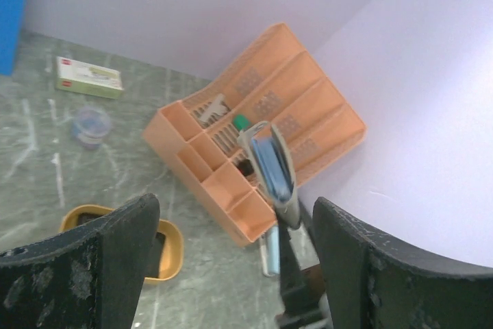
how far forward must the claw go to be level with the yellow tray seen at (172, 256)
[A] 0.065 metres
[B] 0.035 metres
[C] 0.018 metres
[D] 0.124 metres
[D] 0.124 metres
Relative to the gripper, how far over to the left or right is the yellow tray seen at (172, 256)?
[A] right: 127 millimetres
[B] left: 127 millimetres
[B] left: 127 millimetres
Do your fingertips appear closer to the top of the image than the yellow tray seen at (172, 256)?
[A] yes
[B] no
[A] yes
